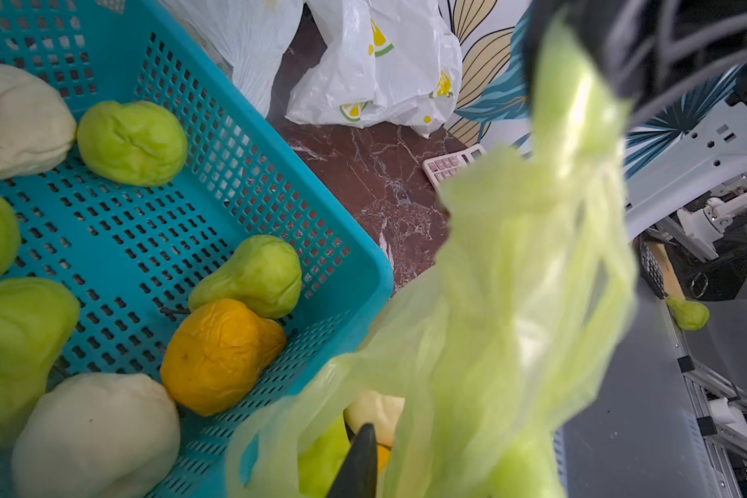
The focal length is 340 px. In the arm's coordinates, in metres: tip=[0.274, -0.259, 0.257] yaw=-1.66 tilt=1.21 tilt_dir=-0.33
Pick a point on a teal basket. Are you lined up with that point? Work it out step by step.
Teal basket: at (126, 243)
Spot straight below the gripper: (242, 495)
Offset right in the picture ~ -0.142 m
Offset up in the picture ~ 0.158 m
Picture right, in the arm's axes = (cos(yaw), sin(yaw)) = (cos(-1.66), sin(-1.66)) = (-0.089, -0.996)
Picture up, in the arm's axes = (-sin(yaw), cos(yaw)) = (0.996, -0.089)
Move = offset right * picture right + offset up * picture up = -0.142 * (-0.089, -0.996) + 0.158 * (0.996, -0.089) = (0.170, 0.127) m
Goal = tip + move = (0.274, -0.259) + (0.170, 0.127) = (0.444, -0.132) m
Distance to move = sqrt(0.170**2 + 0.127**2) = 0.212 m
Lined up (within 0.02 m)? 0.212 >= 0.02, so no
